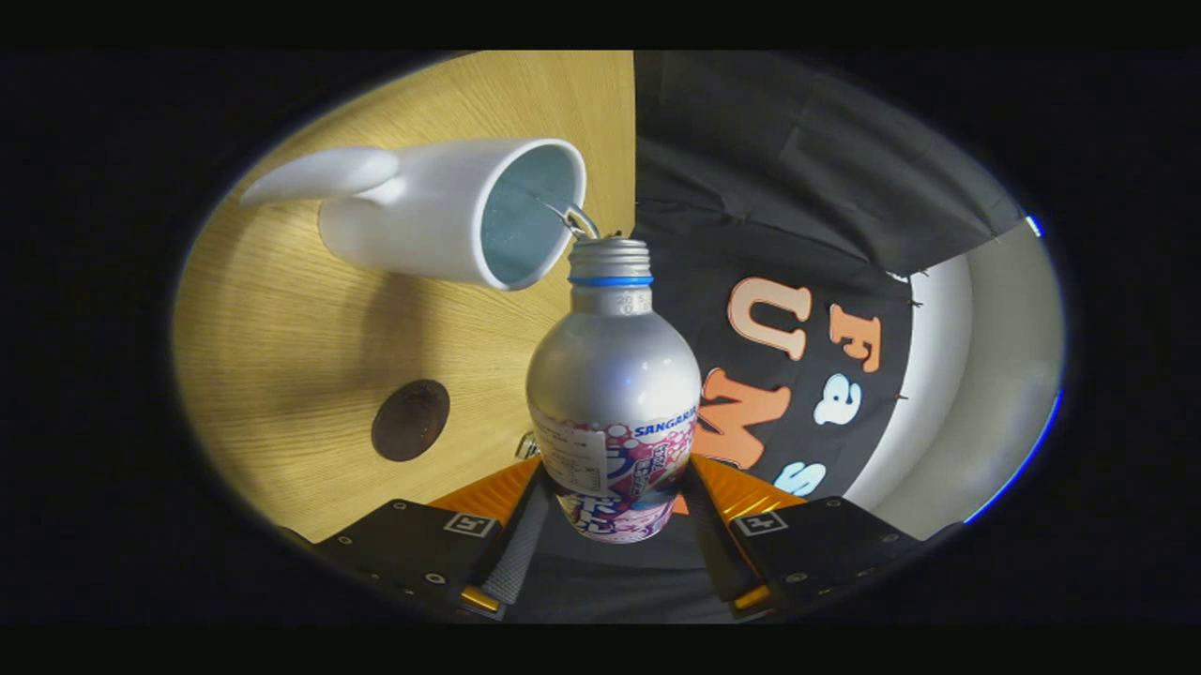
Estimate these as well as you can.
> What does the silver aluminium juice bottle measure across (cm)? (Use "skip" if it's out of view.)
Around 6.2 centimeters.
